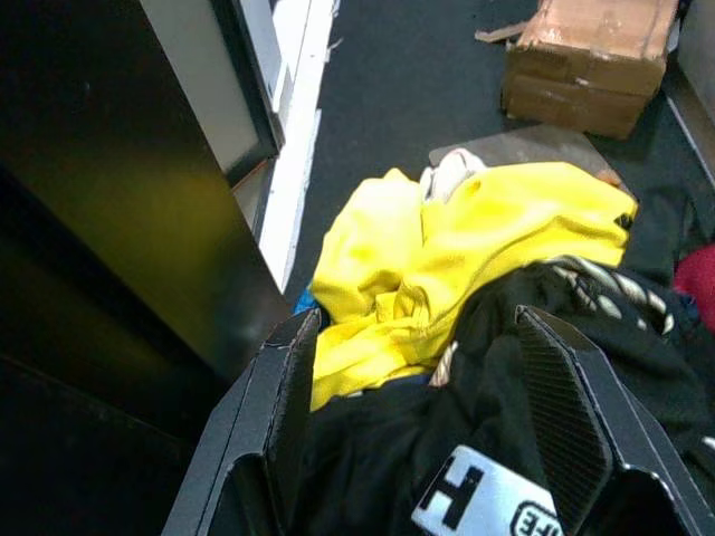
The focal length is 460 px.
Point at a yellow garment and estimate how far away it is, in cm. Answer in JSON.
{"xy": [470, 257], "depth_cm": 25.4}
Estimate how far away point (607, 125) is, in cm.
95.1
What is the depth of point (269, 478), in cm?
7.2
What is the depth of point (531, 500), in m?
0.145
